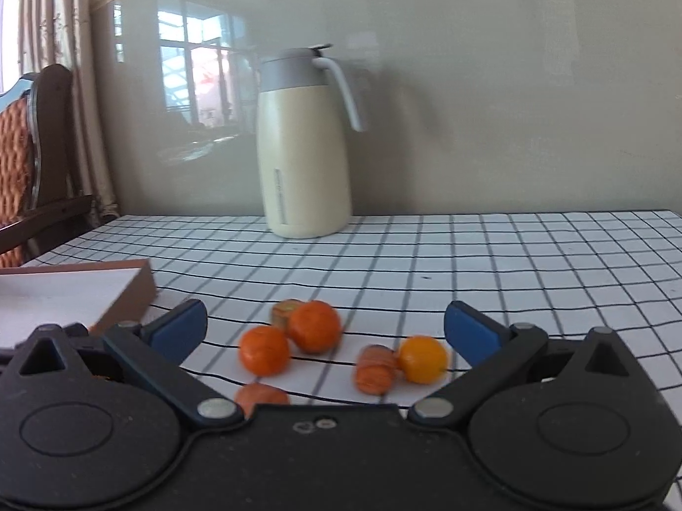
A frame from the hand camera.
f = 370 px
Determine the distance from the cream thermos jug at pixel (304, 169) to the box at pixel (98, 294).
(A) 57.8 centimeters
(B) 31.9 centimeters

(B)

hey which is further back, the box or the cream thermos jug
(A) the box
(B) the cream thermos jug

(B)

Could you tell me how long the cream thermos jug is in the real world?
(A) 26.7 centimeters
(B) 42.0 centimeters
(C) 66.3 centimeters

(A)

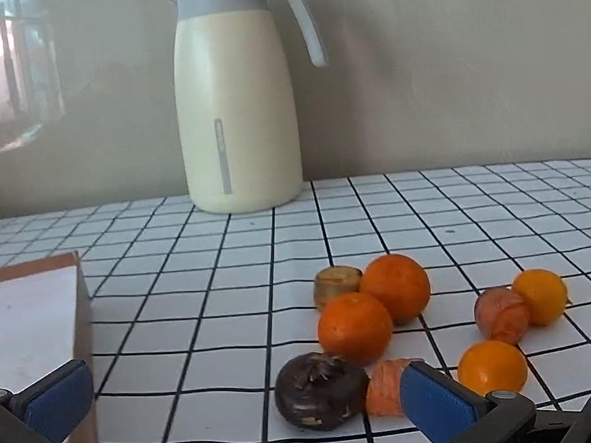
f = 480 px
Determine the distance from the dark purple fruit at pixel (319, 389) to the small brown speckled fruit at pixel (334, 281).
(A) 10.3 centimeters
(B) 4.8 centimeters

(A)

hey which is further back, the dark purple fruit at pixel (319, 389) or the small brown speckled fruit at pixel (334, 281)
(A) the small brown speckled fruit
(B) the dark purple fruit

(A)

